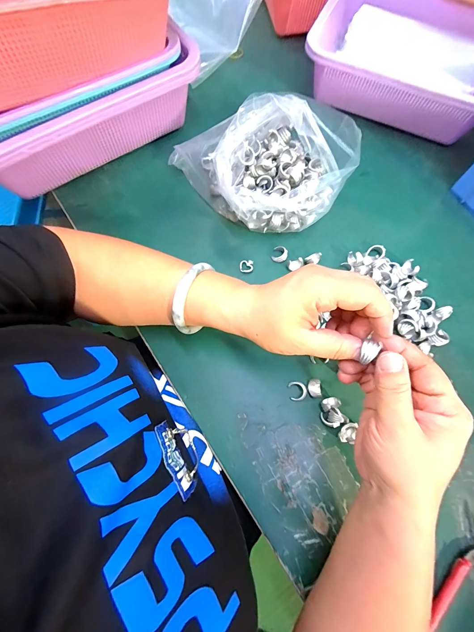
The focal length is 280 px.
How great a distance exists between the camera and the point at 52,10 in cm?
23.3

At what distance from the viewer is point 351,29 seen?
446mm

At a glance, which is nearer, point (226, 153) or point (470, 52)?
point (226, 153)

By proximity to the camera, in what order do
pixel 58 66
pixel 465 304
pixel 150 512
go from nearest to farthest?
1. pixel 150 512
2. pixel 58 66
3. pixel 465 304

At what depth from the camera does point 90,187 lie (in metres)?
0.379

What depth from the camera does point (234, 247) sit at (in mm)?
357

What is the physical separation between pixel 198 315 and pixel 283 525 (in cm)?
20.8

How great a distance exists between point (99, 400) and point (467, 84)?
63.2cm

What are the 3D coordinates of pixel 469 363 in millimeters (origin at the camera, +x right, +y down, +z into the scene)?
(257, 53, 312)

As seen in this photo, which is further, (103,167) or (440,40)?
(440,40)

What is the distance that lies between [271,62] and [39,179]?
16.92 inches

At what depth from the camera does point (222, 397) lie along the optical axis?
296mm

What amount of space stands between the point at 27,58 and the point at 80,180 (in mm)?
131

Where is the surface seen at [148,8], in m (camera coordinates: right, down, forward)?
(-0.086, -0.300, 0.276)

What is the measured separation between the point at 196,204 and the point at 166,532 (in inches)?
13.48

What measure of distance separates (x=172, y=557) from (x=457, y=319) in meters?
0.361

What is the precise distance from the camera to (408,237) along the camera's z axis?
0.365 metres

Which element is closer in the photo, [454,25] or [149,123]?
[149,123]

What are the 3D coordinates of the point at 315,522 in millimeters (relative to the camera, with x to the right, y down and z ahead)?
(72, 189, 260)

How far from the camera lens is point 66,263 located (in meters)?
0.251

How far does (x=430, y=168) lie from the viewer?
0.404 m

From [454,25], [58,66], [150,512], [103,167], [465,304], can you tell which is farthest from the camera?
[454,25]

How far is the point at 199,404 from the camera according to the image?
0.961 ft
